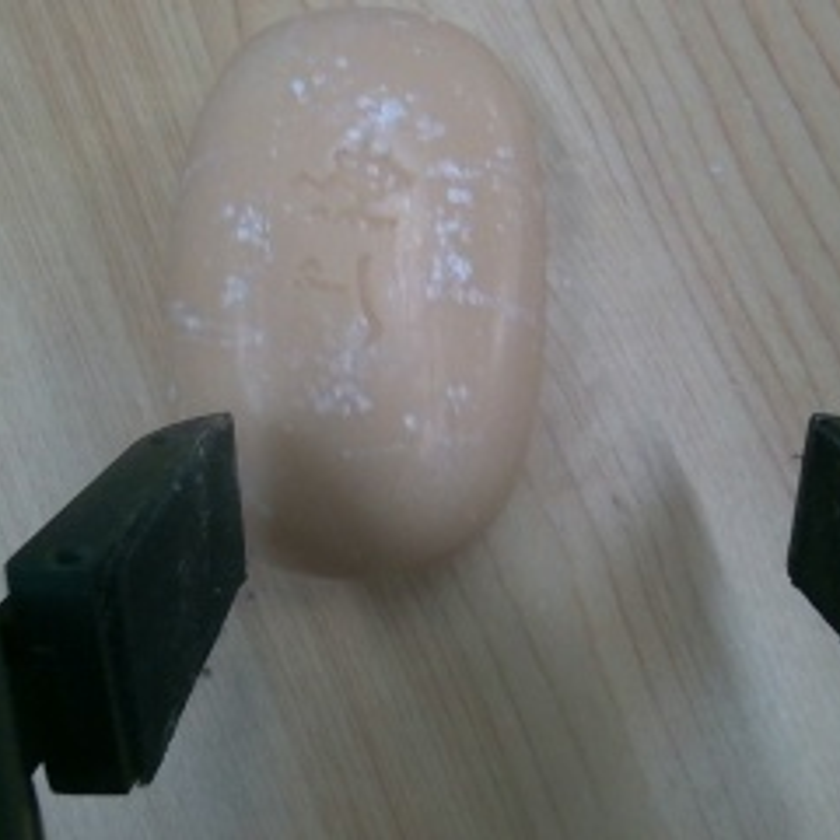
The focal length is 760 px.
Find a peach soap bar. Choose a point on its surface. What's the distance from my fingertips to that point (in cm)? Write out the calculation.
Where the fingertips would meet: at (517, 463), depth: about 11.2 cm
Peach soap bar: at (358, 288), depth: about 10.6 cm
Forward = object depth - fingertip depth = 10.6 - 11.2 = -0.6 cm
Right of the fingertips: about -2.2 cm
Down from the fingertips: about -2.5 cm
Distance = sqrt(forward^2 + right^2 + down^2) = sqrt((-0.6)^2 + (-2.2)^2 + (-2.5)^2) = 3.4 cm
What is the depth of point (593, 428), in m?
0.130
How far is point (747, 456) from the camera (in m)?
0.129
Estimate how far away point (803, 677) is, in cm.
12.2
